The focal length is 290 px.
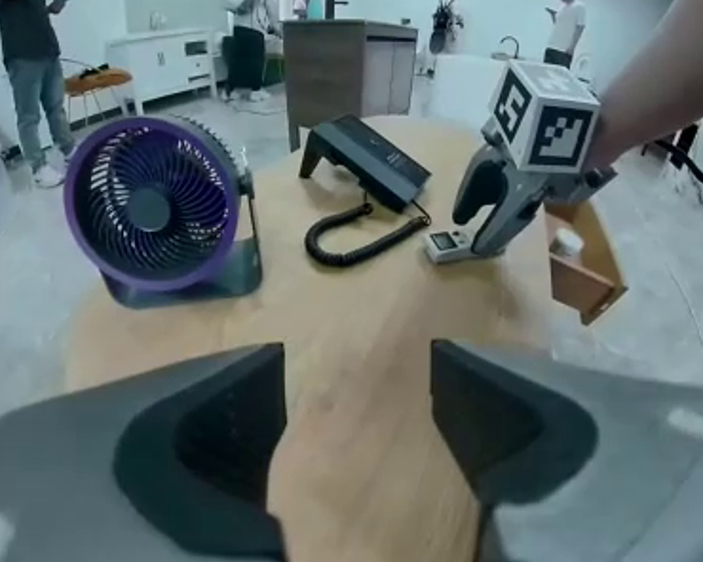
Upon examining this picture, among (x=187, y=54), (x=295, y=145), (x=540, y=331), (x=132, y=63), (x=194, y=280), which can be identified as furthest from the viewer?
(x=187, y=54)

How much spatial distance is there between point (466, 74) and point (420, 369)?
2.696 metres

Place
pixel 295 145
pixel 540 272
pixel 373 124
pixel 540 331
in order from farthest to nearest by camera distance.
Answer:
pixel 295 145 > pixel 373 124 > pixel 540 272 > pixel 540 331

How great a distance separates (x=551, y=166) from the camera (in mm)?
196

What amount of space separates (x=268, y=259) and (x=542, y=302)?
0.322 m

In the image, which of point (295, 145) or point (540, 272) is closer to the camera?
point (540, 272)

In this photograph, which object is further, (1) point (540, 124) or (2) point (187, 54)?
(2) point (187, 54)

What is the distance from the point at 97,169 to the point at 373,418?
28.9 centimetres

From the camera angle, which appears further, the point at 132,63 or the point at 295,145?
the point at 132,63

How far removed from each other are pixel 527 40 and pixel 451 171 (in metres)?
5.324

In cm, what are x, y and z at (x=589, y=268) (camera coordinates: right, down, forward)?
(48.3, 0.1, 49.3)

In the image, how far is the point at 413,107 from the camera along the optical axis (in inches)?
98.88

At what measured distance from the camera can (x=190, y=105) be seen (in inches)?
90.09

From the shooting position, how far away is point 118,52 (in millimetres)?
1607

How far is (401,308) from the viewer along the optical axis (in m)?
0.297

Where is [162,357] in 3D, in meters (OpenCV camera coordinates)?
(-0.169, 0.077, 0.241)

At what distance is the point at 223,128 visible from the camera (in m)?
1.834

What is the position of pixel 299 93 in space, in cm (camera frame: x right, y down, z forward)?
(-27.4, -92.9, 122.2)

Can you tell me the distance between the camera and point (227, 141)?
1.664 metres

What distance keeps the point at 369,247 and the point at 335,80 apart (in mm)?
1145

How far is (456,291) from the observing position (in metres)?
0.313

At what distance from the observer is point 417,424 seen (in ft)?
0.727

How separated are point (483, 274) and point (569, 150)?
175 millimetres
